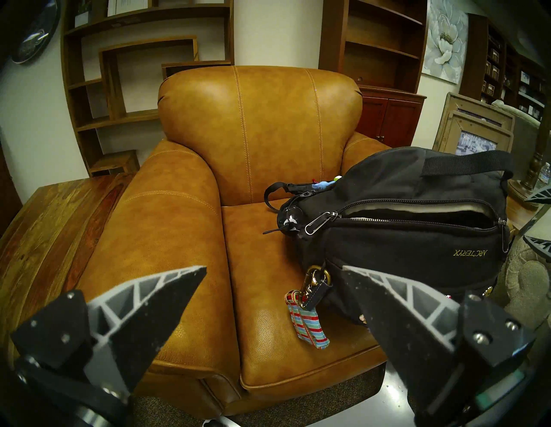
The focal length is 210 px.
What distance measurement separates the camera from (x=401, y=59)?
169.9cm

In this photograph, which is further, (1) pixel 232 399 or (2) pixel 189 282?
(1) pixel 232 399

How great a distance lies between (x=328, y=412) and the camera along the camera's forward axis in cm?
59.2

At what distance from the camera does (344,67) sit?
166.0cm

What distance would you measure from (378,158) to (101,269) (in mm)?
404

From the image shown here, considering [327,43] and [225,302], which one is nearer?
[225,302]

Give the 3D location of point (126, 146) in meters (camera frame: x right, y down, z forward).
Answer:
(-1.170, -0.522, 1.520)

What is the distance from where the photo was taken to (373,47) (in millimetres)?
1449

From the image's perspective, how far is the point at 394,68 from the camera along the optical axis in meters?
1.777

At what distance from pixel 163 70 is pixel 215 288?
53.97 inches

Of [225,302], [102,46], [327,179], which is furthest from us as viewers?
[102,46]

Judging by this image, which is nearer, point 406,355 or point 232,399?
point 406,355

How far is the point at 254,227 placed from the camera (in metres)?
0.599

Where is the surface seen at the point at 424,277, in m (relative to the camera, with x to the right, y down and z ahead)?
(0.148, 0.064, 0.189)

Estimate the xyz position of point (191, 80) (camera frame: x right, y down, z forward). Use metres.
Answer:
(-0.283, -0.450, 0.660)

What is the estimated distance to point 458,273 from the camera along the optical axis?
18.1 cm

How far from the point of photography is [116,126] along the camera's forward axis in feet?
4.643

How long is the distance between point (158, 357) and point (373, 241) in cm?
27.3

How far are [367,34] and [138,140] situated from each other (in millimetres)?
2101

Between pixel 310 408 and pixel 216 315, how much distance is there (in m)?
0.646

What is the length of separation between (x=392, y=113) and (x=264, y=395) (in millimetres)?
2031

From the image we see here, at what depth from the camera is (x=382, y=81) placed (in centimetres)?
183.3

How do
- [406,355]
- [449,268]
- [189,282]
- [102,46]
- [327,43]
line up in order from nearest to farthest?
[406,355] → [189,282] → [449,268] → [102,46] → [327,43]
